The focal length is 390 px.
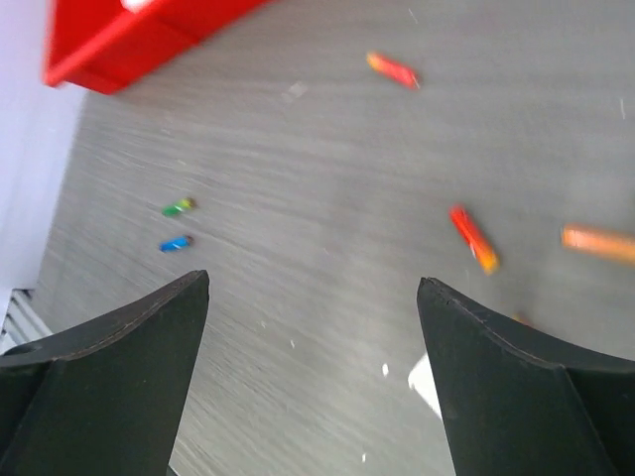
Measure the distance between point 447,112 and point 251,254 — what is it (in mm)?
196

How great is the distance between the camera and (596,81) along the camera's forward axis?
0.212 m

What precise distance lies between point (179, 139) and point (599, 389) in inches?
17.49

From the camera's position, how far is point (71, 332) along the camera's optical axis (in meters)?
0.088

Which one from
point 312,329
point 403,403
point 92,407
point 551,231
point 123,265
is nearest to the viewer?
point 92,407

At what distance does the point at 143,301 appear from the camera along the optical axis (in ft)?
0.360

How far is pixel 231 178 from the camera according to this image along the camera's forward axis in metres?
0.372

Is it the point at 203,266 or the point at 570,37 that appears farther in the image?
the point at 203,266

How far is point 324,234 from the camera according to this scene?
302mm

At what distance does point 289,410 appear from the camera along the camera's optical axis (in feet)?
0.985

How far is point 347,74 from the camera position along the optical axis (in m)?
0.310

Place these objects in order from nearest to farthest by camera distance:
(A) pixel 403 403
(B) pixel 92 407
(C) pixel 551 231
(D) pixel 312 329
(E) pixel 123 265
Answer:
1. (B) pixel 92 407
2. (C) pixel 551 231
3. (A) pixel 403 403
4. (D) pixel 312 329
5. (E) pixel 123 265

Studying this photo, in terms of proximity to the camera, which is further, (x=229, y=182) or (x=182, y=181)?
(x=182, y=181)

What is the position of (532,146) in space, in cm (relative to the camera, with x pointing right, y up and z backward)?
(12.5, 5.4, -22.6)

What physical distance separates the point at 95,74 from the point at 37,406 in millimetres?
505

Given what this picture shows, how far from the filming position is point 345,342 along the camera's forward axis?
27.9 cm

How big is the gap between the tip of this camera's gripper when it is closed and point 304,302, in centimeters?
15.9

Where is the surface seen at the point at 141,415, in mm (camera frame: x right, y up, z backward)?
(-44, -44, -96)

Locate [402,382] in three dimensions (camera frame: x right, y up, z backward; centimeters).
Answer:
(5.4, -9.4, -25.2)

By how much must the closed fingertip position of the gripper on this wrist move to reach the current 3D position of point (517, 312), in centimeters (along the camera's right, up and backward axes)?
(11.6, -2.5, -7.0)

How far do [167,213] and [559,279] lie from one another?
0.360 metres

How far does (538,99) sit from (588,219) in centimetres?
7.7

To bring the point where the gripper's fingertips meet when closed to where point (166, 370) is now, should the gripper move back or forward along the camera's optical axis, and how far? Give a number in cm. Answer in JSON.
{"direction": "back", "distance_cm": 3.9}

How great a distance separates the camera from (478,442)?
94 millimetres

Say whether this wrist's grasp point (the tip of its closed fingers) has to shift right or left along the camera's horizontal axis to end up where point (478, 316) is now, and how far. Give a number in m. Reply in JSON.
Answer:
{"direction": "right", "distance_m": 0.044}

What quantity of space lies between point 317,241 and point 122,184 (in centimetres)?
31.4

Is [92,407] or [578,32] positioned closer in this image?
[92,407]
